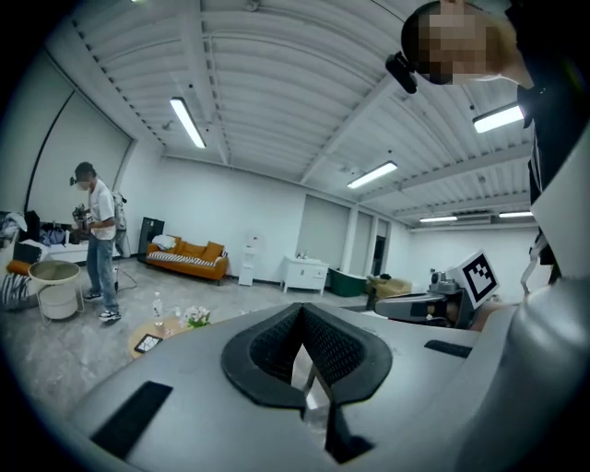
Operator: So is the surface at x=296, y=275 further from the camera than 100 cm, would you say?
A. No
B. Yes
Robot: B. Yes
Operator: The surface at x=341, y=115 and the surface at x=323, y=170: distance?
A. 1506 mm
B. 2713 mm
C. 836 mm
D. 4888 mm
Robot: A. 1506 mm
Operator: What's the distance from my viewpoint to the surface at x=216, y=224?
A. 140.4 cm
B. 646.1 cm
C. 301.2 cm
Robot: C. 301.2 cm
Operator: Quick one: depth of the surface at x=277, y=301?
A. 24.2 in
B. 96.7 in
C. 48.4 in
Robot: B. 96.7 in
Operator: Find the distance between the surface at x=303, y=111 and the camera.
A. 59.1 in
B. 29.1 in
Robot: A. 59.1 in
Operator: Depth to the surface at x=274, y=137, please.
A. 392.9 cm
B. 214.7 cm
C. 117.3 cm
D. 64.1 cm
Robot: B. 214.7 cm
